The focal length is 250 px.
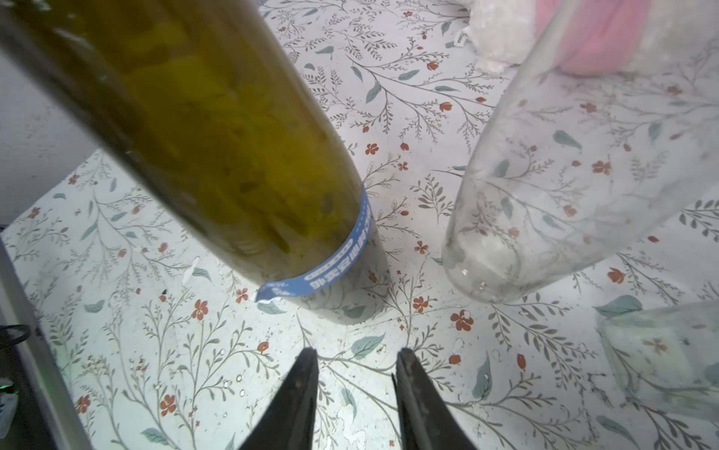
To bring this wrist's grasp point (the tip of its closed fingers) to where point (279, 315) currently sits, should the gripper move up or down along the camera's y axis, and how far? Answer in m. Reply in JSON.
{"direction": "down", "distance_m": 0.036}

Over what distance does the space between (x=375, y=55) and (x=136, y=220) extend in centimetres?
39.7

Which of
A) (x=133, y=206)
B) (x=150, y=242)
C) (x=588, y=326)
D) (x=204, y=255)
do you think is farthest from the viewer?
(x=133, y=206)

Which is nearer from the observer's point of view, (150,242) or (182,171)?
(182,171)

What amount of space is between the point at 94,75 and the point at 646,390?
0.322 meters

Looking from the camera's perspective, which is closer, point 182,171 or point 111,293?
point 182,171

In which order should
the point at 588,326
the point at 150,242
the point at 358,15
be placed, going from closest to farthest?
the point at 588,326, the point at 150,242, the point at 358,15

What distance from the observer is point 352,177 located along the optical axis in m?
0.118

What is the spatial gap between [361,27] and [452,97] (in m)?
0.213

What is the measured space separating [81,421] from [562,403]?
416mm

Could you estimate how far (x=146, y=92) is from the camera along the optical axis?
0.198 ft

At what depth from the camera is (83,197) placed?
0.367m

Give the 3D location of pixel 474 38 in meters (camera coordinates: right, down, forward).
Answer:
(0.145, -0.208, 0.309)

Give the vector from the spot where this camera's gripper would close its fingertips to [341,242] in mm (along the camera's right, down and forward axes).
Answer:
(-7, -41, 22)

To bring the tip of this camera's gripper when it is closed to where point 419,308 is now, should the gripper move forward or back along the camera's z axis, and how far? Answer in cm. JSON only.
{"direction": "forward", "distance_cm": 13.0}

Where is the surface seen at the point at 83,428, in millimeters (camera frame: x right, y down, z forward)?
(-255, 182, 235)

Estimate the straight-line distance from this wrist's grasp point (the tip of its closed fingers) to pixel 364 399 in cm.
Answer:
13.9

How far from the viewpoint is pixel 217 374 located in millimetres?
233

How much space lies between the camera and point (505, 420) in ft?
0.604

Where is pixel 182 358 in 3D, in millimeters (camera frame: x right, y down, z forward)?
(-170, 126, 245)

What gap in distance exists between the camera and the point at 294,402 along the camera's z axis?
68 mm

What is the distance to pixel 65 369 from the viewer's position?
0.859 feet

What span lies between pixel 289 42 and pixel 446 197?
38.0 cm

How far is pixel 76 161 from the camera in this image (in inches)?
16.19

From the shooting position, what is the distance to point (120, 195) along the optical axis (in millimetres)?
355

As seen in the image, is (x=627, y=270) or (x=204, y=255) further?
(x=204, y=255)

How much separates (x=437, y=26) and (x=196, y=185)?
440 mm
